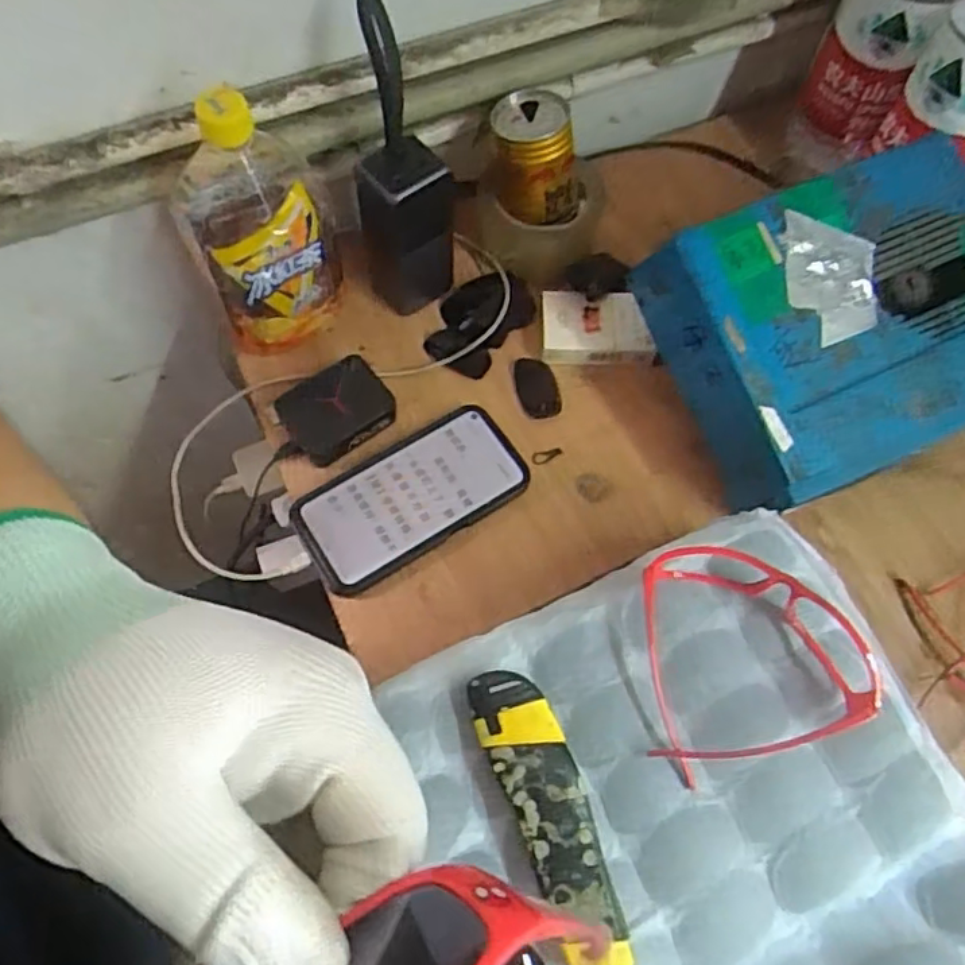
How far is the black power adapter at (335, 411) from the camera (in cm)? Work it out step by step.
Opposite edges: (287, 443), (382, 381)
Real span across the view ≈ 8.3 cm
Apparent span = sqrt((382 - 287)^2 + (443 - 381)^2) = 113 px
Focal length ≈ 770 px
Distance from the camera = focal length * real span / apparent span = 770 * 8.3 / 113 = 56.6 cm
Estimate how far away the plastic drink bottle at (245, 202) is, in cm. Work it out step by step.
Opposite edges: (197, 97), (324, 324)
Real span across the view ≈ 17.9 cm
Apparent span = sqrt((324 - 197)^2 + (324 - 97)^2) = 260 px
Distance from the camera = focal length * real span / apparent span = 770 * 17.9 / 260 = 53.0 cm
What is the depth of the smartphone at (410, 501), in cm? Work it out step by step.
Opposite edges: (310, 560), (512, 444)
Real span across the view ≈ 16.9 cm
Apparent span = sqrt((512 - 310)^2 + (560 - 444)^2) = 233 px
Distance from the camera = focal length * real span / apparent span = 770 * 16.9 / 233 = 55.8 cm
